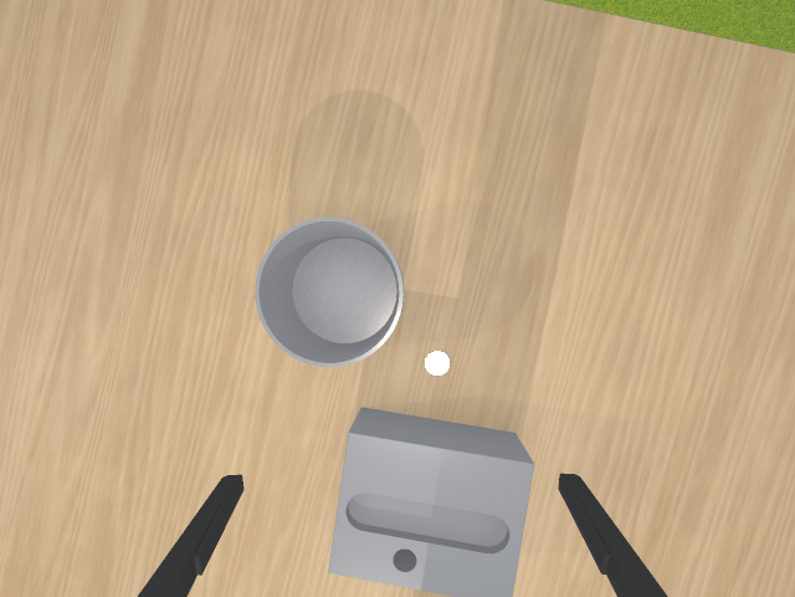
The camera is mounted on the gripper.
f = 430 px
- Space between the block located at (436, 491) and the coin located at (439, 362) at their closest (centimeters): 4.1
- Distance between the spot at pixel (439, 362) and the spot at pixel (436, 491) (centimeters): 11.2
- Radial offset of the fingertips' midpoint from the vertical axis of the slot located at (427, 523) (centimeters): 13.7
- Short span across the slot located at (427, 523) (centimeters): 3.1
